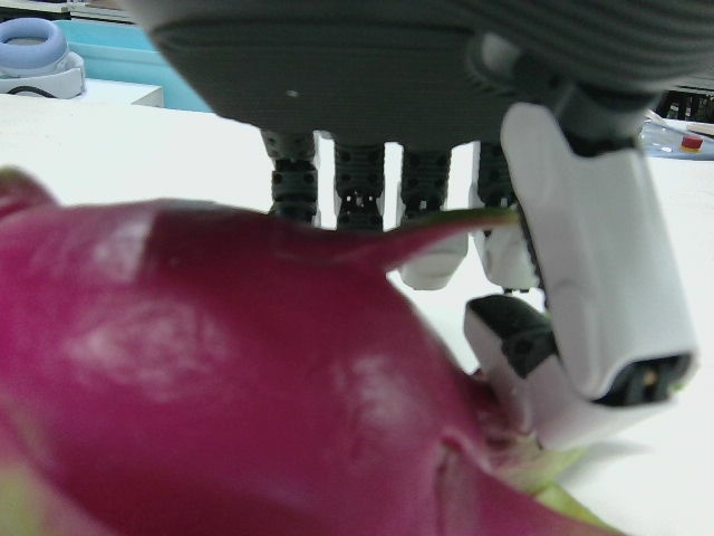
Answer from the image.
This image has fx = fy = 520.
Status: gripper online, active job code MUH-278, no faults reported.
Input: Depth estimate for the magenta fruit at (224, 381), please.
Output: about 0.086 metres
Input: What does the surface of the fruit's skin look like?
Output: The skin looks smooth and shiny, with pale highlights where the light hits it.
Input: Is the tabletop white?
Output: Yes, the tabletop is white.
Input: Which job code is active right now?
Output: The active job code is MUH-278.
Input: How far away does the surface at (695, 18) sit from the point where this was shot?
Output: about 0.061 metres
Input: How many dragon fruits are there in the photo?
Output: Just one.
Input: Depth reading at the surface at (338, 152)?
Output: about 0.158 metres
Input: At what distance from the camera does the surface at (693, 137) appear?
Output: about 0.836 metres
